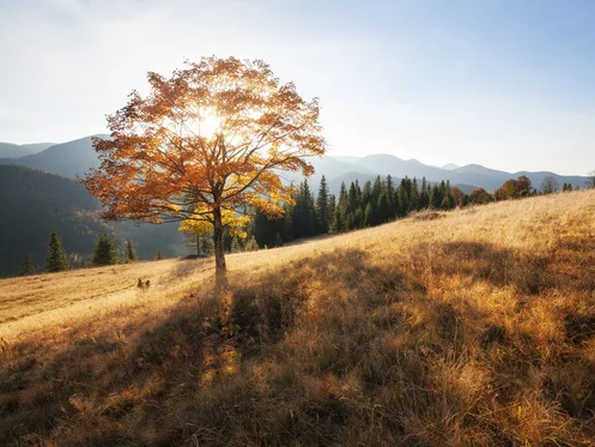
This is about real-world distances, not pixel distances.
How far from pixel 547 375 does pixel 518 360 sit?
0.33 m

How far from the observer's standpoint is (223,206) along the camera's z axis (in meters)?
13.1

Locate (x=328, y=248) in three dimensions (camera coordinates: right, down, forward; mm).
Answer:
(1422, 1143, 12788)

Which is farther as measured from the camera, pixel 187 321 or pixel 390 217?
pixel 390 217

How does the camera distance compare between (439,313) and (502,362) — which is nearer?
(502,362)

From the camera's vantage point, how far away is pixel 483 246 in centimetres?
675

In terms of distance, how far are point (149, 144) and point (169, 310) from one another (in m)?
5.83

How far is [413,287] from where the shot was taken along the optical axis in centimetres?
545

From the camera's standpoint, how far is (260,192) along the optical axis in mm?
12703

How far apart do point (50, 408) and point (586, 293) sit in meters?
8.64

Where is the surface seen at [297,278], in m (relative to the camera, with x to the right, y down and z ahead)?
(0.01, 1.55, 8.00)

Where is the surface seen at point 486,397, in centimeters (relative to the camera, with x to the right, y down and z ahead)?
(191, 175, 278)

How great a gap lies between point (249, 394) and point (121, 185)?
9.23 metres

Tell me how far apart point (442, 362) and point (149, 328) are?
6.67m

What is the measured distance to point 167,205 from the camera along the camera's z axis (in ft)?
38.6

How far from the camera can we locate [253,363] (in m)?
4.54

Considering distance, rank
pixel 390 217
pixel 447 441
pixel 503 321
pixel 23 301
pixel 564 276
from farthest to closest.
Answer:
pixel 390 217 → pixel 23 301 → pixel 564 276 → pixel 503 321 → pixel 447 441

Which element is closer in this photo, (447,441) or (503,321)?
(447,441)

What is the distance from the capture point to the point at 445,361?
3.34 m

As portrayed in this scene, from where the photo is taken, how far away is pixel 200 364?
16.5 ft

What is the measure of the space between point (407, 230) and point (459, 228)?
8.39 feet

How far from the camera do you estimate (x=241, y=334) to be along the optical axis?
5.88m

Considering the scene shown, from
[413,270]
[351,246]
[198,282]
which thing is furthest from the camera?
[198,282]
